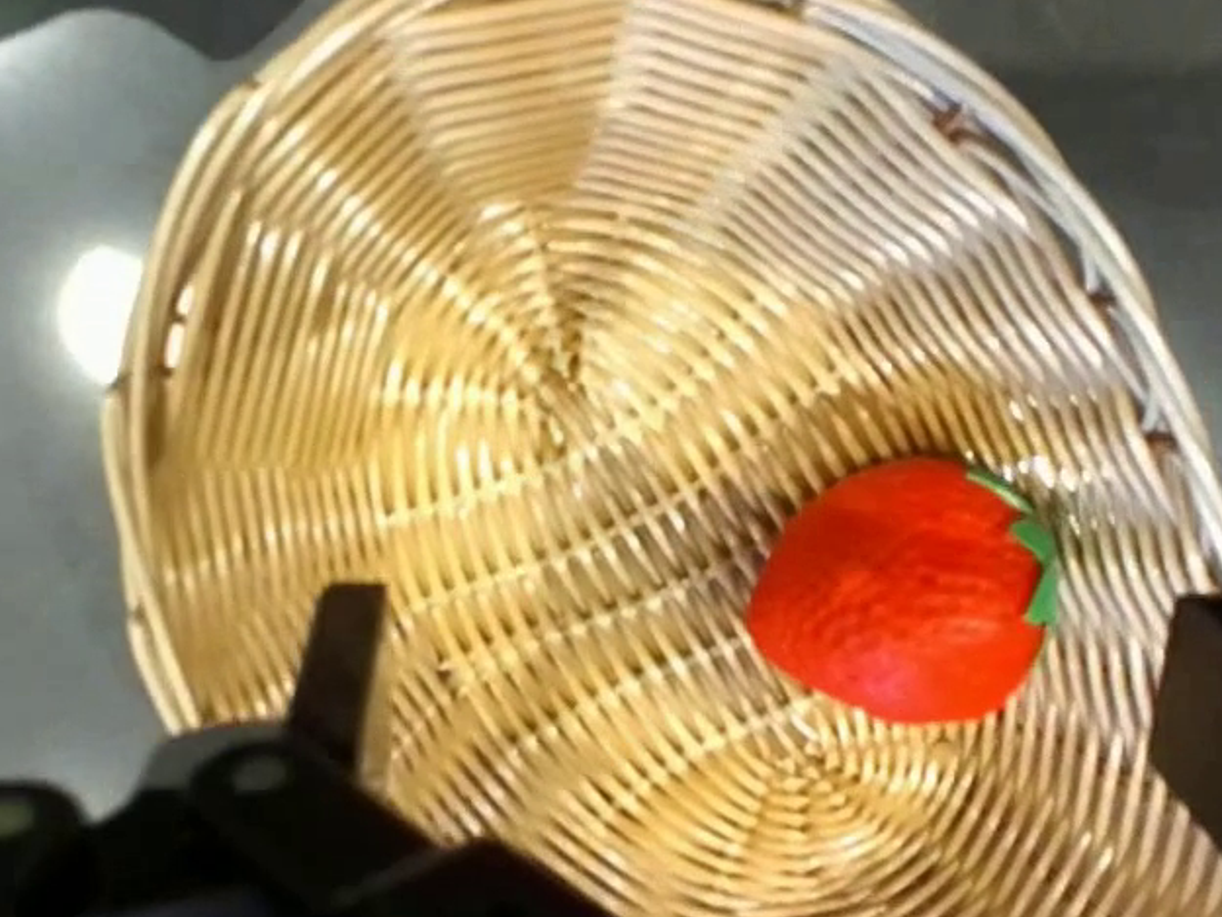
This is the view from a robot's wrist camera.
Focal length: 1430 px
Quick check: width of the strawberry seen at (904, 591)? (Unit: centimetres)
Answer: 4.5
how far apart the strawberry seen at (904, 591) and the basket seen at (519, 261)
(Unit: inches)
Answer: 3.4
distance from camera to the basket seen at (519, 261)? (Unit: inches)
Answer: 9.9
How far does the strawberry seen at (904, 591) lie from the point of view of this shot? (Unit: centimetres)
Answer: 22.9
